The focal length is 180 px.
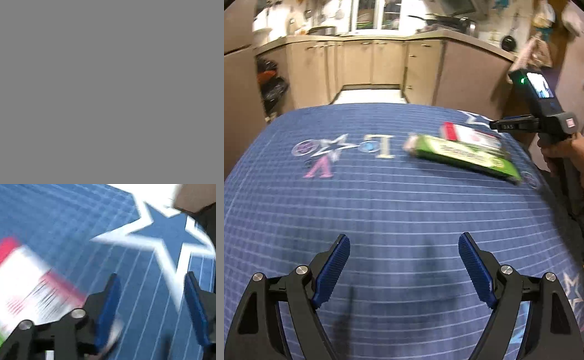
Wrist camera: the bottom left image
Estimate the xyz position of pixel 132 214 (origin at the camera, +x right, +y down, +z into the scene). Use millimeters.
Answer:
(25, -59, 184)

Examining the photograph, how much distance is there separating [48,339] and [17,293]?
6.3 centimetres

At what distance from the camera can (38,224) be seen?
0.576 ft

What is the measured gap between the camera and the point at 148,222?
180mm

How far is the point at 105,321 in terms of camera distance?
8.9 centimetres

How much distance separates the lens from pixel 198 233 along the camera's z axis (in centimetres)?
17.5

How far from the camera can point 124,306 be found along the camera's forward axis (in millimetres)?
142

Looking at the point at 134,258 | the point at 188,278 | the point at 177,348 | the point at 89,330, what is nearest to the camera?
the point at 89,330

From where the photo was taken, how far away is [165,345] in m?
0.128

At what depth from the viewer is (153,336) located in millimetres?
132

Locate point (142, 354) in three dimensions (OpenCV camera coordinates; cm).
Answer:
(2.2, 6.2, 12.6)

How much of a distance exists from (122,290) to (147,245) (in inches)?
1.98

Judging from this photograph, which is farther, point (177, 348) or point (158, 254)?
point (158, 254)

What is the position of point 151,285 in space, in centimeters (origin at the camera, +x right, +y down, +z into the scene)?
(3.6, 1.2, 15.0)

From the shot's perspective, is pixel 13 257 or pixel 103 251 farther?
pixel 103 251

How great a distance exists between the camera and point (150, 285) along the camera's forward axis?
150mm

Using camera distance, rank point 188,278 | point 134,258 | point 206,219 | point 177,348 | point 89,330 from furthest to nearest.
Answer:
point 206,219, point 134,258, point 177,348, point 188,278, point 89,330

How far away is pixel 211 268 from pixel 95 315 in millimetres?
128

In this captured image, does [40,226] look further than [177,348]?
Yes

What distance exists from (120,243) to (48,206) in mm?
92

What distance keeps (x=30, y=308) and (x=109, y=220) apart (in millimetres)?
114

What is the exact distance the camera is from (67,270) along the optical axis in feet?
0.508

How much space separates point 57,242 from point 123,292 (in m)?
0.076
